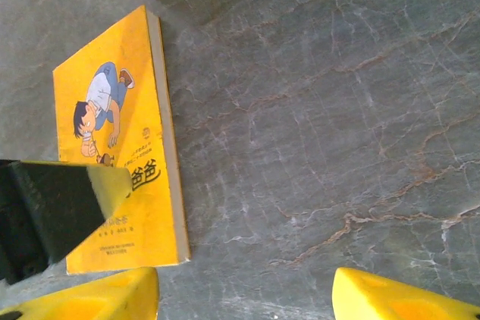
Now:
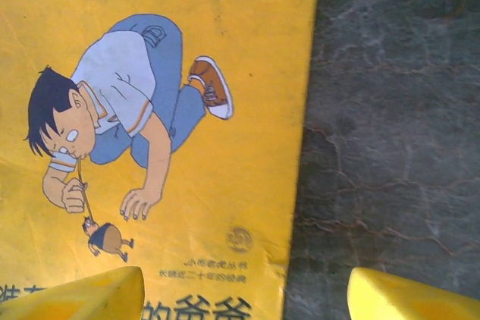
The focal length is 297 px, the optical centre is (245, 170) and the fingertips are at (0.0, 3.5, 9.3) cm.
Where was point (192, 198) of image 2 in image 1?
[129, 125]
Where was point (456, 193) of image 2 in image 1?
[238, 83]
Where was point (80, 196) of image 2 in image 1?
[94, 147]
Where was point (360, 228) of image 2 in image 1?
[209, 119]
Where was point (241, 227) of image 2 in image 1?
[145, 127]
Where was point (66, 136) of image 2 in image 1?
[86, 125]
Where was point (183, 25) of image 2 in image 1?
[114, 61]
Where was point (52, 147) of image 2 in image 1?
[83, 132]
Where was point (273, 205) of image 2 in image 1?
[153, 112]
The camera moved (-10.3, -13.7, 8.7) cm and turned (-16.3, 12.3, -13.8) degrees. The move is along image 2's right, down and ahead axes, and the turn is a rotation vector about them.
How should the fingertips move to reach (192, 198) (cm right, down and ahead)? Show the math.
In image 1: (129, 125)
Lens distortion: small
With the camera's turn undone = (129, 125) rotated by (16.3, -12.3, 13.8) degrees = (59, -23)
Disparity in y = -23 - 198 = -221 px
Pixels from centre = -23 - 170 = -193 px
Depth = (focal length * move down - pixels from centre * move ahead) / disparity = (297 * (-13.7) - (-193) * 8.7) / (-221) = (-4068.9 - (-1679.1)) / (-221) = -2389.8 / (-221) = 10.8 cm
Right of the camera = (x - centre x) * depth / focal length = (192 - 245) * 10.8 / 297 = -1.9 cm
Down from the camera = (y - centre y) * depth / focal length = (198 - 170) * 10.8 / 297 = 1.0 cm
Offset = (right, down, depth) - fingertips = (-1.9, 1.0, 10.8) - (0.0, 3.5, 9.3) = (-1.9, -2.5, 1.5) cm
Between the fingers? no
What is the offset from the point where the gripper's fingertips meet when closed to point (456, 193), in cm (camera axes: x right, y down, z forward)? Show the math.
In image 1: (238, 83)
Lens distortion: small
With the camera's turn undone = (238, 83) rotated by (16.3, -12.3, 13.8) degrees = (204, -30)
Disparity in x = 204 - 456 = -252 px
Pixels from centre = 204 - 245 = -41 px
Depth = (focal length * move right - pixels from centre * move ahead) / disparity = (297 * (-10.3) - (-41) * 8.7) / (-252) = (-3059.1 - (-356.7)) / (-252) = -2702.4 / (-252) = 10.7 cm
Right of the camera = (x - centre x) * depth / focal length = (456 - 245) * 10.7 / 297 = 7.6 cm
Down from the camera = (y - centre y) * depth / focal length = (193 - 170) * 10.7 / 297 = 0.8 cm
Offset = (right, down, depth) - fingertips = (7.6, 0.8, 10.7) - (0.0, 3.5, 9.3) = (7.6, -2.7, 1.4) cm
Between the fingers? no
